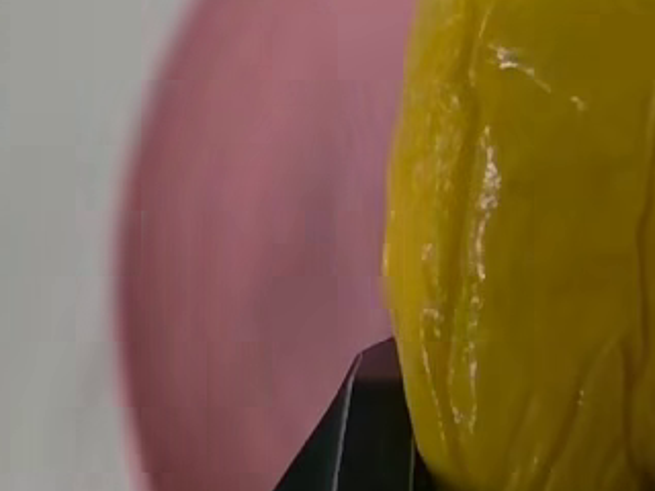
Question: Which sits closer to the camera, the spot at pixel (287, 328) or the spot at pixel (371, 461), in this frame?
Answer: The spot at pixel (371, 461)

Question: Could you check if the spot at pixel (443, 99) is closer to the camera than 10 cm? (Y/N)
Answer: Y

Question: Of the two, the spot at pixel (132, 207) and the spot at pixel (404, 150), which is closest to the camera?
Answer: The spot at pixel (404, 150)

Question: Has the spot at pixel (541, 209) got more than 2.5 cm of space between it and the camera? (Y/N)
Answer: Y

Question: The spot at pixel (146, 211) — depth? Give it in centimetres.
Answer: About 13.2 cm

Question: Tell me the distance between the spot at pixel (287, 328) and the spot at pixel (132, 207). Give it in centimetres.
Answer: About 3.1 cm

